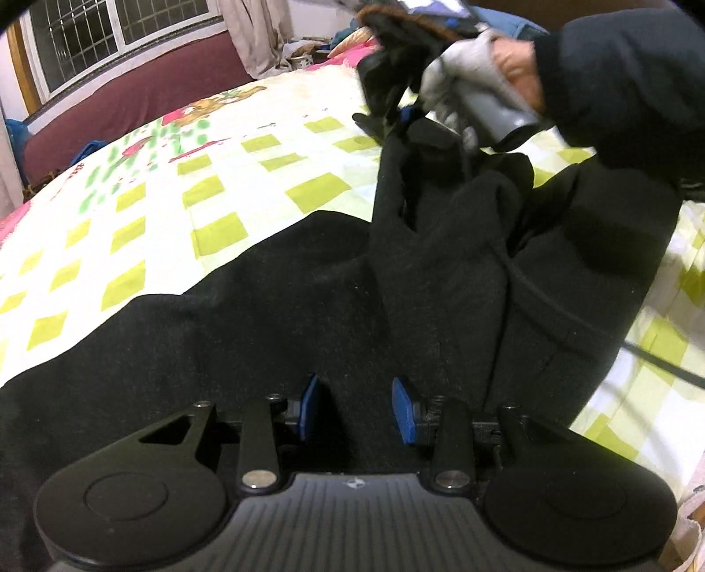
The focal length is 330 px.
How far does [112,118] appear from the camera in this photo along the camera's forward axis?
1.29 meters

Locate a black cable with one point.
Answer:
(661, 365)

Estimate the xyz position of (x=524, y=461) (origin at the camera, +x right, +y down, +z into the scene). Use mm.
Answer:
(38, 36, 61)

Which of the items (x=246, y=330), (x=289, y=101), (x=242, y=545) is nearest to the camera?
(x=242, y=545)

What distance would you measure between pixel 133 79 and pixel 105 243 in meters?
1.84

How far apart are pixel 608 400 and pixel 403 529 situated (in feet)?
0.54

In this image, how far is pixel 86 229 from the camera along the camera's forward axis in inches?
14.40

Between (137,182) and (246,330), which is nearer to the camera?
(246,330)

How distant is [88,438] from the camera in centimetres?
13.5

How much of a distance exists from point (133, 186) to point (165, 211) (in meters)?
0.17

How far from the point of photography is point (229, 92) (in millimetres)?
820

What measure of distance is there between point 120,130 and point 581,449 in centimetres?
220.1

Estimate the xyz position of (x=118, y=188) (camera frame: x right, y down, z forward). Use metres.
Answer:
(-0.414, -0.203, 0.435)

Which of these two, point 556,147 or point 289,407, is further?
point 556,147

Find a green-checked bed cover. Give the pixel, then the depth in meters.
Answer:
[211, 193], 0.350 meters

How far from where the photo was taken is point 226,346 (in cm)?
16.6

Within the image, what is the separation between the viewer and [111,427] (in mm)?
142

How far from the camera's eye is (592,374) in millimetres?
140

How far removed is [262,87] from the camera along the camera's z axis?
74.7 cm

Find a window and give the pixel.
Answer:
(110, 26)
